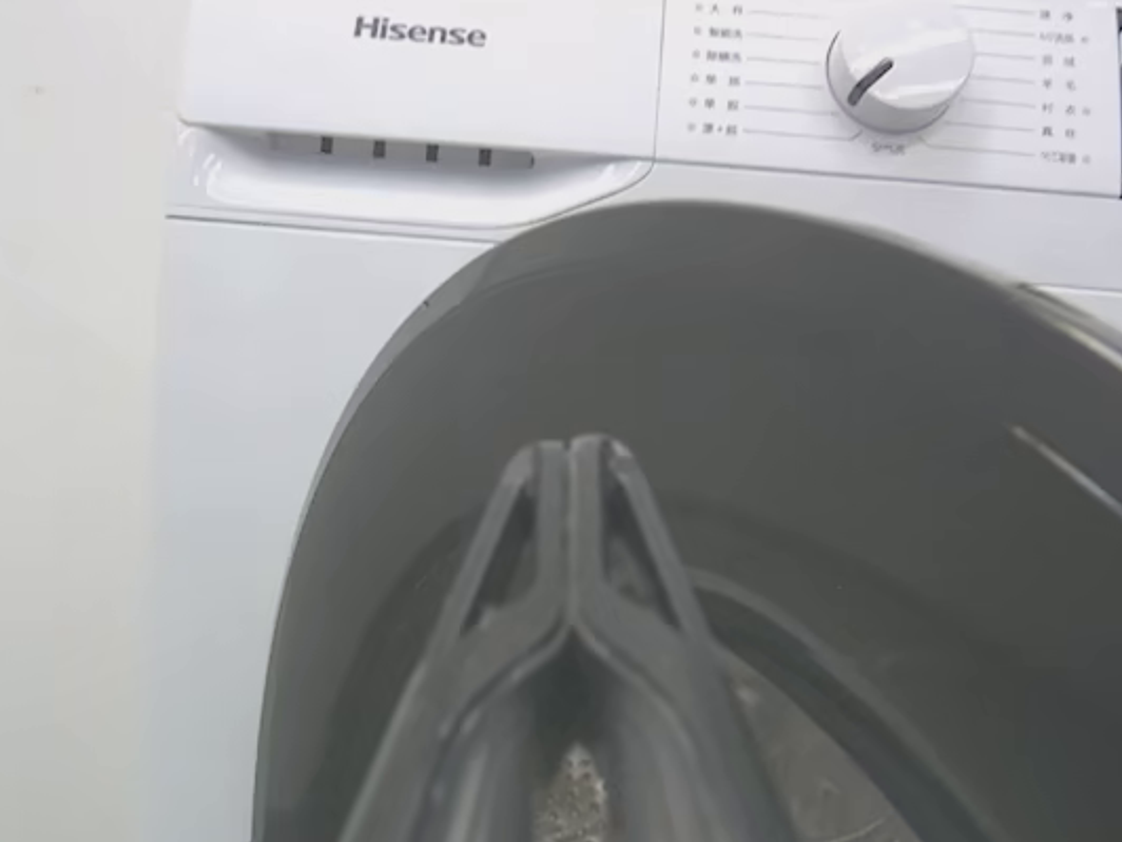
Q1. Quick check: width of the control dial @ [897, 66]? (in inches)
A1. About 2.3 in, judging by the image.

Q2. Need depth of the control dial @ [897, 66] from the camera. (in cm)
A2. 41.1 cm.

